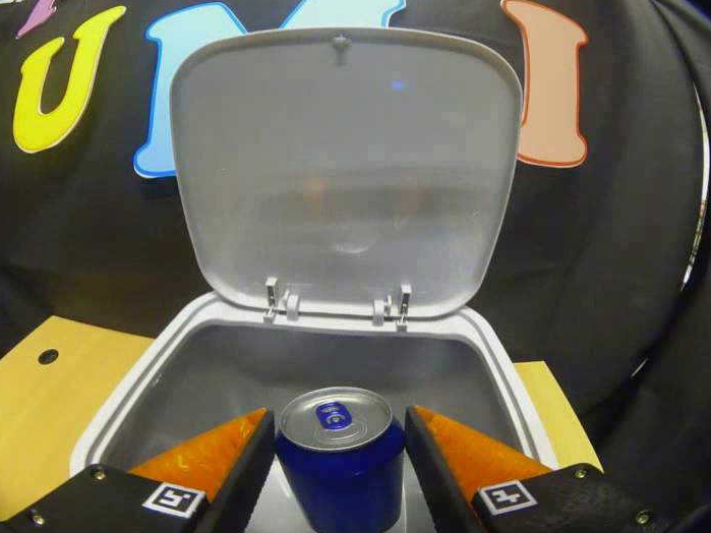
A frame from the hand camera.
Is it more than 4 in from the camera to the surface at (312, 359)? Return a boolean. true
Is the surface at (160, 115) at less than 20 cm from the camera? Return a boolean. false
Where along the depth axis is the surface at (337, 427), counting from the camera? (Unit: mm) about 115 mm
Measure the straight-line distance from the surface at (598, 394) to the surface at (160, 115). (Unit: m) about 1.007 m
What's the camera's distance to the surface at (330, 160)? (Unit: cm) about 16.3 cm
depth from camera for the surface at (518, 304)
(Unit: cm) about 48.1 cm
